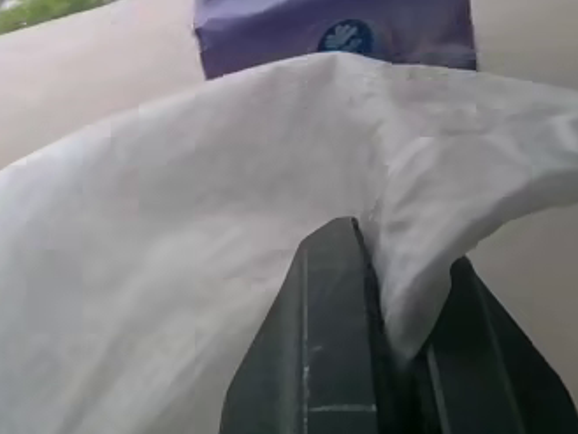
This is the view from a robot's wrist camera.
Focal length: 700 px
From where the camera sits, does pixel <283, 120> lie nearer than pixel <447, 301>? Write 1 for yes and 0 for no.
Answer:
0
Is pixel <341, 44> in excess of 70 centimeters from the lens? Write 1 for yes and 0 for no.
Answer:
0
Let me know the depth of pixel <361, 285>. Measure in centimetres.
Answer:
7.2 centimeters, roughly.
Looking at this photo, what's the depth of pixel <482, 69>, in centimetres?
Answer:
About 37.0 centimeters.
